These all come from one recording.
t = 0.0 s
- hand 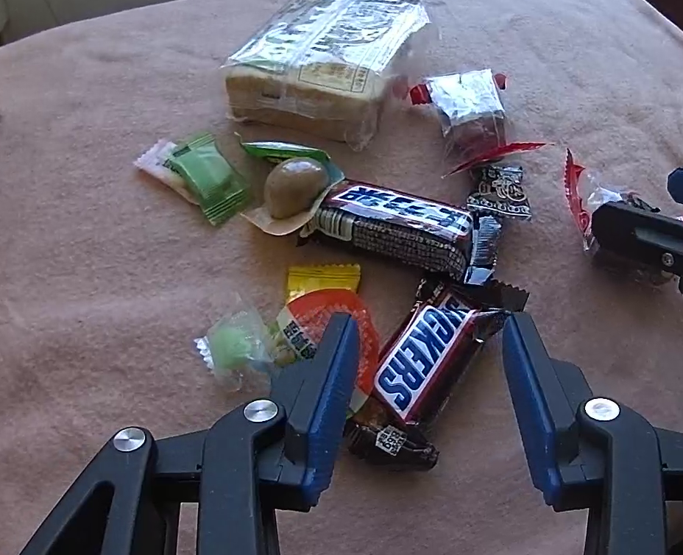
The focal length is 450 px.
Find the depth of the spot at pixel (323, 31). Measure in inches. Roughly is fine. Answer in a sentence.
Looking through the camera, the spot at pixel (323, 31) is about 8 inches away.
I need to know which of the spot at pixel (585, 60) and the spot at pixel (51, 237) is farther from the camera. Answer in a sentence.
When the spot at pixel (585, 60) and the spot at pixel (51, 237) are compared by camera distance, the farther is the spot at pixel (585, 60).
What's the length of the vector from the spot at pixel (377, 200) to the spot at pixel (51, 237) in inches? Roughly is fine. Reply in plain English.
Straight-line distance, the spot at pixel (377, 200) to the spot at pixel (51, 237): 6 inches.
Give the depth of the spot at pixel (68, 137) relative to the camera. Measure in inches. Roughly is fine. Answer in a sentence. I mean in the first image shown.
Along the camera's viewing axis, the spot at pixel (68, 137) is 8 inches out.
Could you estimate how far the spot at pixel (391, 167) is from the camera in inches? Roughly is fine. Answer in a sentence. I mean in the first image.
Seen from the camera, the spot at pixel (391, 167) lies at a depth of 8 inches.
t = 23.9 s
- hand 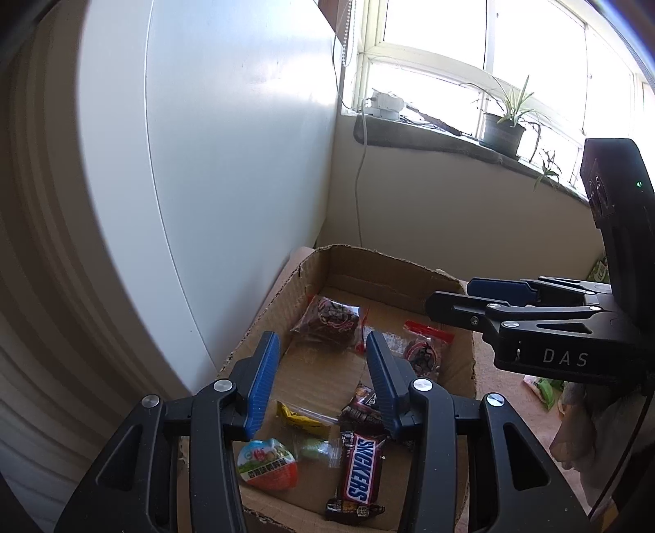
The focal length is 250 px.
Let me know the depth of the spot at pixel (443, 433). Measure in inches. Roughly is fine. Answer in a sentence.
Looking through the camera, the spot at pixel (443, 433) is about 2 inches away.
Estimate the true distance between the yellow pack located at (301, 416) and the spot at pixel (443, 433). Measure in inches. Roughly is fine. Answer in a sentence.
A string stretched from the yellow pack located at (301, 416) to the spot at pixel (443, 433) would measure 6 inches.
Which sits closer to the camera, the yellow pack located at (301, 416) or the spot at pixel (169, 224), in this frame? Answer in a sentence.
Between the yellow pack located at (301, 416) and the spot at pixel (169, 224), the one closer to the camera is the spot at pixel (169, 224).
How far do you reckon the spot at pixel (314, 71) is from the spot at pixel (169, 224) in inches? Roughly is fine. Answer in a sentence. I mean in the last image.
distance from the spot at pixel (314, 71) to the spot at pixel (169, 224) is roughly 13 inches
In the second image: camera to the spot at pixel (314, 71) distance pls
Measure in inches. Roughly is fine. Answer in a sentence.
The spot at pixel (314, 71) is at a depth of 12 inches.
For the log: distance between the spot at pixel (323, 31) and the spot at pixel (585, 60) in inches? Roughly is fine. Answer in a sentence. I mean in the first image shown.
The spot at pixel (323, 31) and the spot at pixel (585, 60) are 8 inches apart.
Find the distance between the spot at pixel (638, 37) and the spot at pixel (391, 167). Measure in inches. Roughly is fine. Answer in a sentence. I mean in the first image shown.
The distance separating the spot at pixel (638, 37) and the spot at pixel (391, 167) is roughly 12 inches.
